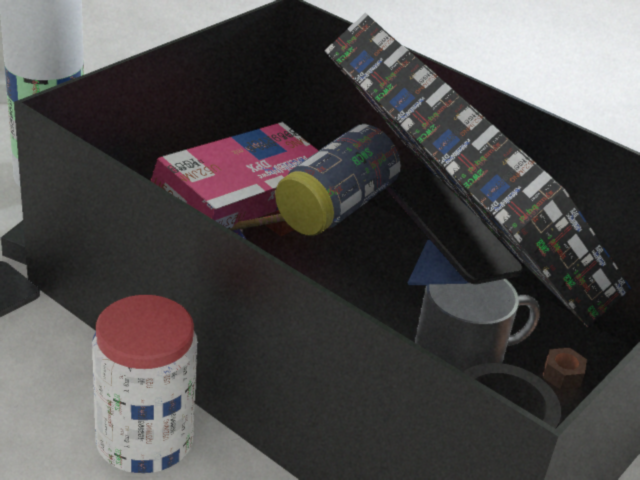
In this picture, how far from the camera is the point at (59, 198)? Roughly is fine.

41 in

the depth at the point at (346, 415)? Roughly is fine.

35 in

Is the mug near (467, 335) less than 84 in from the camera?

yep

In three-dimensional space, how far apart are the jar near (144, 383) and the box near (482, 169)? Roughly is fine.

13 in

Checking: how far is the pen near (257, 222) from my camera right now? Roughly is fine.

45 in

